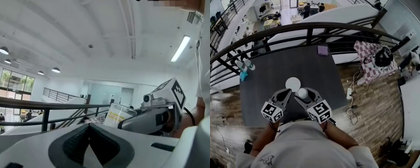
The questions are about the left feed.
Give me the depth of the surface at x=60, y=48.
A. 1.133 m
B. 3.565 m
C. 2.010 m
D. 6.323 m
B. 3.565 m
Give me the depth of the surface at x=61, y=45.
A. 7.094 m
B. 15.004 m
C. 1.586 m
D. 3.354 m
D. 3.354 m
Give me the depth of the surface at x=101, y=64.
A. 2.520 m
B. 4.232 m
B. 4.232 m
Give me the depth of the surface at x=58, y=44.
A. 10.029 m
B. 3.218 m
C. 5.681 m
B. 3.218 m
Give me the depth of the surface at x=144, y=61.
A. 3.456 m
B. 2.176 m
A. 3.456 m
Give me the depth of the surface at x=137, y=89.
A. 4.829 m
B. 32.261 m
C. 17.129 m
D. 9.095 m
A. 4.829 m
